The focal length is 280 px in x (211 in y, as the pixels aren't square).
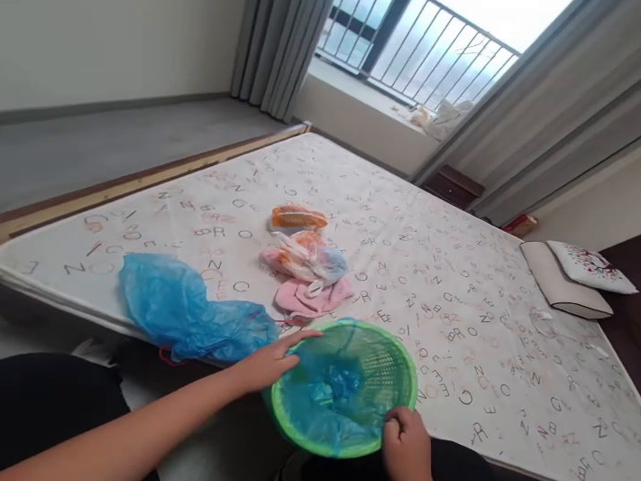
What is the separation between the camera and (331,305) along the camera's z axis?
786 mm

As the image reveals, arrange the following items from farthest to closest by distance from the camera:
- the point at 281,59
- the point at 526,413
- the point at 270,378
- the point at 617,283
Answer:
1. the point at 281,59
2. the point at 617,283
3. the point at 526,413
4. the point at 270,378

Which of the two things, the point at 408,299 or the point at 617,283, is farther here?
the point at 617,283

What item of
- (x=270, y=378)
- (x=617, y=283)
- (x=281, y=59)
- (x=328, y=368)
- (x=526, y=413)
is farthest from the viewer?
(x=281, y=59)

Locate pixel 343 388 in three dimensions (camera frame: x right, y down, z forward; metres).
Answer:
(0.054, 0.437, 0.611)

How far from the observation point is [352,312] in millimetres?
810

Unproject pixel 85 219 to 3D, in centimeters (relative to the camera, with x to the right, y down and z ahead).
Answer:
(-56.9, -6.6, 81.7)

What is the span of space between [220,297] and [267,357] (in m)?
0.345

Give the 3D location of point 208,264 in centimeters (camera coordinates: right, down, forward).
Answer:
(-28.7, 8.4, 80.9)

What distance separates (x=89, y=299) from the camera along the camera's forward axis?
67.4cm

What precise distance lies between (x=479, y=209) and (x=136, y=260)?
262.8 cm

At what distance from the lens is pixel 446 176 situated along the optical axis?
6.890 feet

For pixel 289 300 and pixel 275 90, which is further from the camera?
pixel 275 90

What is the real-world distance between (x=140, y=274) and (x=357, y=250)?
63.1cm

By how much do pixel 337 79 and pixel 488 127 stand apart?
4.539 ft

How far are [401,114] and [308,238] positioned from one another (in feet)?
7.279

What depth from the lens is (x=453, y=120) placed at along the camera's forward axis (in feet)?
6.573

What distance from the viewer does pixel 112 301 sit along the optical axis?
0.673 meters

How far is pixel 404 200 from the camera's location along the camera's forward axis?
58.10 inches

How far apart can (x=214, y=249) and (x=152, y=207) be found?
23.9 centimetres

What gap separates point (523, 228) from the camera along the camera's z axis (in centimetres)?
238.0

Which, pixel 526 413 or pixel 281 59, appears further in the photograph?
pixel 281 59

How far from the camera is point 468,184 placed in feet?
7.204
